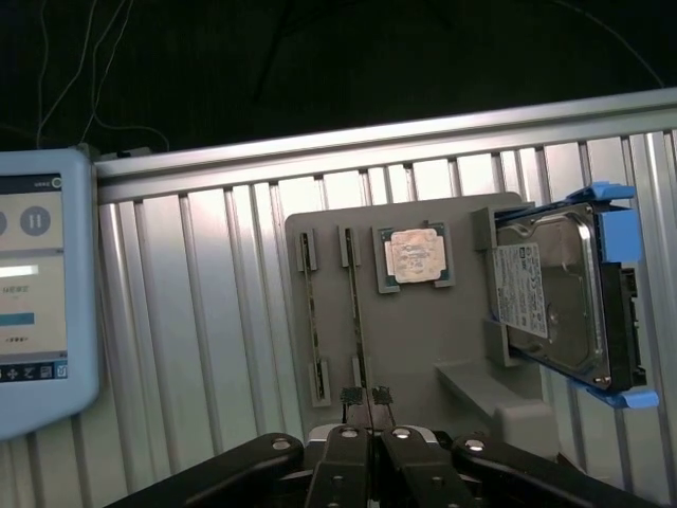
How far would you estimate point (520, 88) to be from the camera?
121.4 centimetres

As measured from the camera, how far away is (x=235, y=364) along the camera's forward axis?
362 mm

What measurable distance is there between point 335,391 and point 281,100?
40.15 inches

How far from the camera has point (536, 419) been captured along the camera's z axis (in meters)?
0.22

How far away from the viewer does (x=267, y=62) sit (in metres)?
1.13

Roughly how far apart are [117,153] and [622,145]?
111.2cm

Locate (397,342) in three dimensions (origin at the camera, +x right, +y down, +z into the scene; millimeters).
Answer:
(51, 71, 357)

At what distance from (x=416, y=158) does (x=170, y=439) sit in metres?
0.33

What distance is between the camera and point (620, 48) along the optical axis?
123.6 centimetres

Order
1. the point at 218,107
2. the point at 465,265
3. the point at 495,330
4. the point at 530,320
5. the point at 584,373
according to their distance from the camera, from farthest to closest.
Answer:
the point at 218,107, the point at 465,265, the point at 495,330, the point at 530,320, the point at 584,373

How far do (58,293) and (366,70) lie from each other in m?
1.08

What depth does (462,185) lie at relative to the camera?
36.8cm

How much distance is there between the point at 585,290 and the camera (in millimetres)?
220

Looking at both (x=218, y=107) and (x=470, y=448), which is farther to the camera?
(x=218, y=107)

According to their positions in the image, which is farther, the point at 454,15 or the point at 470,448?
the point at 454,15

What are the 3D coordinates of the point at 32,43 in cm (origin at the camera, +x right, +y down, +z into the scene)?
(-89.0, -62.9, 120.4)

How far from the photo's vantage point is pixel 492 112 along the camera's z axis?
0.37 meters
